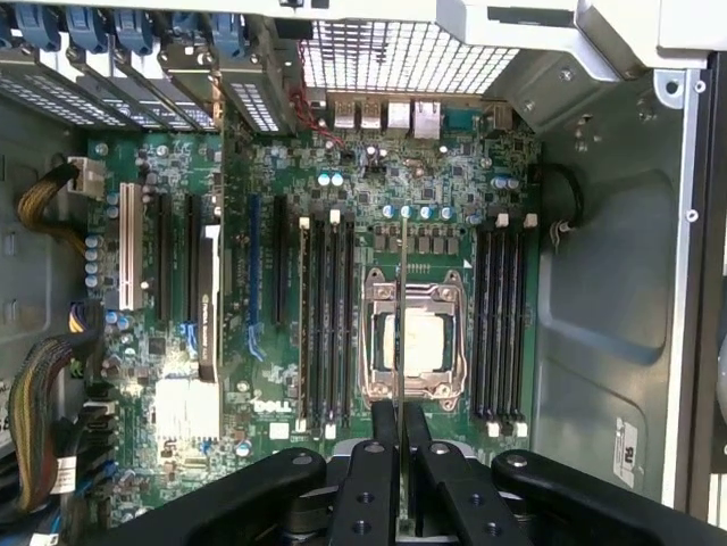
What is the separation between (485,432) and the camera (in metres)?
0.320

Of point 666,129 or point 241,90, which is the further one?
point 241,90

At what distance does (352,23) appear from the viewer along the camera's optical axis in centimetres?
19.6

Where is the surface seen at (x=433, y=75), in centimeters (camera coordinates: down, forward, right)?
(-11.5, 25.2, 4.0)

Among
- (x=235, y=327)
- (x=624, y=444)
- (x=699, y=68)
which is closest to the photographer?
(x=699, y=68)

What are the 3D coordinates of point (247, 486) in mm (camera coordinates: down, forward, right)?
(41, 88, -23)

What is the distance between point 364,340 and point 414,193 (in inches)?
4.34

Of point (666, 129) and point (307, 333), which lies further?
point (307, 333)

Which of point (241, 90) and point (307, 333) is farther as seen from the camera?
point (307, 333)

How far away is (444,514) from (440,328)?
235 millimetres

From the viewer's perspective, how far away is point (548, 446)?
30.6cm

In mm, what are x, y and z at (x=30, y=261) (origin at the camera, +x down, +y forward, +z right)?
(-10, 267, -201)

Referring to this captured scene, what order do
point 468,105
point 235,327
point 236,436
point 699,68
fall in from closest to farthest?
point 699,68 → point 235,327 → point 468,105 → point 236,436

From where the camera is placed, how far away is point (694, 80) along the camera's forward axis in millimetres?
174

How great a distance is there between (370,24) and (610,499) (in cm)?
19.5

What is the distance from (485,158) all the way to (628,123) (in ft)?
0.372

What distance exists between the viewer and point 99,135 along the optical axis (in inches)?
12.13

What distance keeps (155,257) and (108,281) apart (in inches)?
1.50

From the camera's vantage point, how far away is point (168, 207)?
12.17 inches

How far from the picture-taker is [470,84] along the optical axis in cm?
26.4

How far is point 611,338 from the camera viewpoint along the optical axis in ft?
0.774

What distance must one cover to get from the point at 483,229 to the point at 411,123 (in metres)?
0.086

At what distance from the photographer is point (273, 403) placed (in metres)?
0.322
